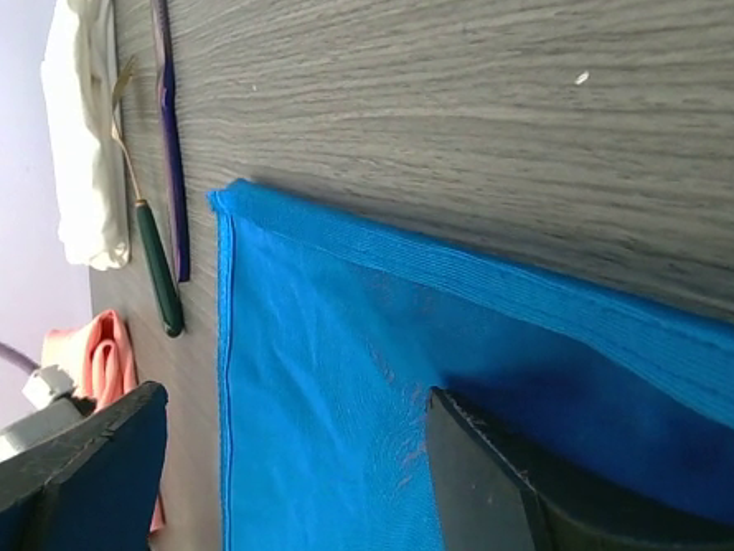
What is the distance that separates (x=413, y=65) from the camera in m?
0.158

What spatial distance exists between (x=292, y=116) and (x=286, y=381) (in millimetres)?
91

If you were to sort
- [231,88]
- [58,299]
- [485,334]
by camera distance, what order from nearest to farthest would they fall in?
[485,334] → [231,88] → [58,299]

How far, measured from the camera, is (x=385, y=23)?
16.7 centimetres

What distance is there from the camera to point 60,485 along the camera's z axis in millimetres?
81

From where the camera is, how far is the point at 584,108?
4.60 inches

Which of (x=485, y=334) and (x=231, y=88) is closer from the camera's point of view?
(x=485, y=334)

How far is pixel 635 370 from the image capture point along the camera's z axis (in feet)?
0.350

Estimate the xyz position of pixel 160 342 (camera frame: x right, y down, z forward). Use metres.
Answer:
(-0.137, 0.044, 0.417)

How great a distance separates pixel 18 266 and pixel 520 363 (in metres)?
0.754

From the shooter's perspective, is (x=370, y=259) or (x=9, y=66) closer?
(x=370, y=259)

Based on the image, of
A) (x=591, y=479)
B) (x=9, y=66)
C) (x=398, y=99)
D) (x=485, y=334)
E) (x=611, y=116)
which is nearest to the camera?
(x=591, y=479)

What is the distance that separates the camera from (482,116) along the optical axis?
0.139m

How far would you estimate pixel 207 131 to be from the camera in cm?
29.7

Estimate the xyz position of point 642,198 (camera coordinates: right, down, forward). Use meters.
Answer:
(0.043, -0.012, 0.108)

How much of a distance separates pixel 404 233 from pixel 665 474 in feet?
0.259

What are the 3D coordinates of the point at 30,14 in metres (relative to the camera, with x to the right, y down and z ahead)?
(-0.368, -0.286, 0.692)

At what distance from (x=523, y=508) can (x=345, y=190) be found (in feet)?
0.401

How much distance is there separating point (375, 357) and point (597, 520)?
106mm

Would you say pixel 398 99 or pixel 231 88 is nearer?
pixel 398 99

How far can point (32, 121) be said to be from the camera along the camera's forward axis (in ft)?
2.338

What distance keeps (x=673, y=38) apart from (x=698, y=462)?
0.209 ft

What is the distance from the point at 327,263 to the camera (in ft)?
0.628
